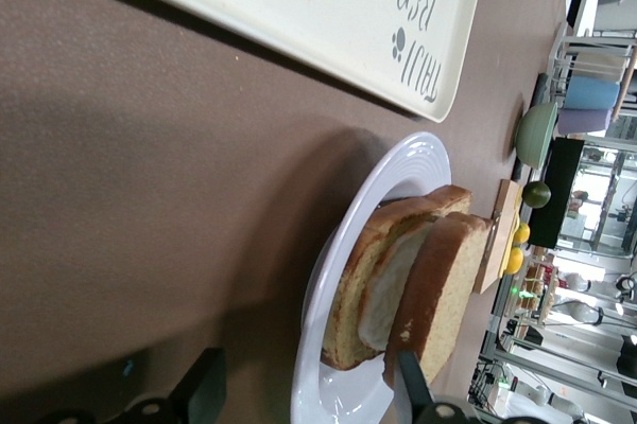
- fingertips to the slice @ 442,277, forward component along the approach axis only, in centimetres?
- Roughly 3.9 cm ahead of the tips.
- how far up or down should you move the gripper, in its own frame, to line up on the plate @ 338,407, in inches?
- Shift 2.3 in down.
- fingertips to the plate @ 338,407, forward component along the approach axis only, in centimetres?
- Roughly 8.4 cm ahead of the tips.
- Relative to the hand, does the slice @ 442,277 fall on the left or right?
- Right!
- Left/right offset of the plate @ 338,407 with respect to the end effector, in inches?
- It's 0.5 in right.
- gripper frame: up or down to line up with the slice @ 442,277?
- The gripper should go up.
